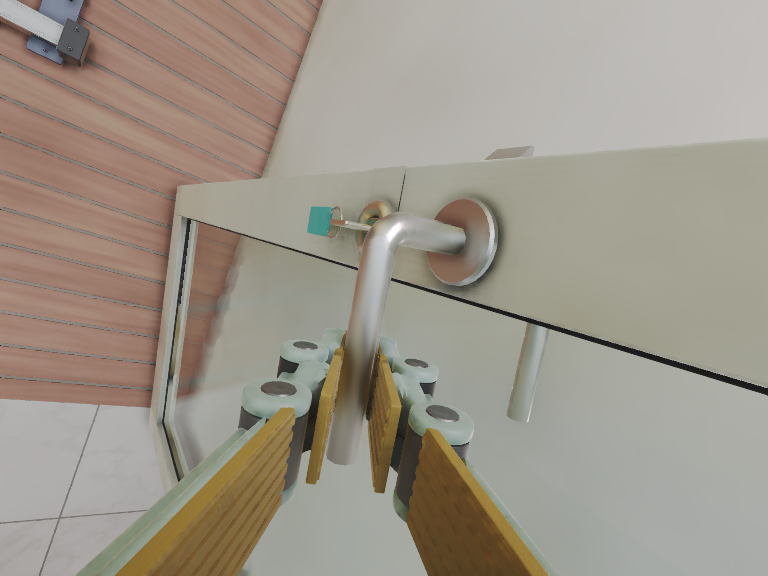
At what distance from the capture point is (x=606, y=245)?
15.1 centimetres

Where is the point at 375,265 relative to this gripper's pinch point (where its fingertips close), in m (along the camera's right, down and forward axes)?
(0.011, -0.054, -0.024)

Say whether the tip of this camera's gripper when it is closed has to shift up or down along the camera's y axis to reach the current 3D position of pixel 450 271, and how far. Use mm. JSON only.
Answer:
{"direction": "up", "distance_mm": 53}

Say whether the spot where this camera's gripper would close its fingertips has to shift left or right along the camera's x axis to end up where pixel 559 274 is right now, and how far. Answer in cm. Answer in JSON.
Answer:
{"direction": "right", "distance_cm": 9.0}

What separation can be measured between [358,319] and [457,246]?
65 millimetres

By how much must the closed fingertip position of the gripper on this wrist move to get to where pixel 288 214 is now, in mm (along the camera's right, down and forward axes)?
(-87, -122, 210)

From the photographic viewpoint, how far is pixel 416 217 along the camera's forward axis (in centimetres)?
18.1

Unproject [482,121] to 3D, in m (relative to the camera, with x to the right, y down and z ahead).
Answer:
(0.128, -0.216, 0.496)

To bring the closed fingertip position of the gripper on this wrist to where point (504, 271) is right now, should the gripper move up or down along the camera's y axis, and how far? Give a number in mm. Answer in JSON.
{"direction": "up", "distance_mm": 52}

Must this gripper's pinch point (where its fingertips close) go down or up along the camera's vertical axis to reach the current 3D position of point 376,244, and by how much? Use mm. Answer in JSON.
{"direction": "up", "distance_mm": 63}

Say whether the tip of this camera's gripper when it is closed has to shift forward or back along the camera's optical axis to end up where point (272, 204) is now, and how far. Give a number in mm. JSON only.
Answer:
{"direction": "forward", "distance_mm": 250}

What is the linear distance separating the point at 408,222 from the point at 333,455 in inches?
4.56

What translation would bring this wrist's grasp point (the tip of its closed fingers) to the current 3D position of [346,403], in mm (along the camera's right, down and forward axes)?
(-3, 10, -17)

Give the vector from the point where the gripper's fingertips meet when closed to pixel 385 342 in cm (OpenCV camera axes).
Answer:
(1.5, -1.5, 0.6)

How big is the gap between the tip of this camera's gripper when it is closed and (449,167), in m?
0.128

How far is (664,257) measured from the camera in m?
0.135

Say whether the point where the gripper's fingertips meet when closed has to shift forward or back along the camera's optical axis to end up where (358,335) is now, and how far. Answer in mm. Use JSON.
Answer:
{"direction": "back", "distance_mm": 20}

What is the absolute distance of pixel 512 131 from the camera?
1.489 ft

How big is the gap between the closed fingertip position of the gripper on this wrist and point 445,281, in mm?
69
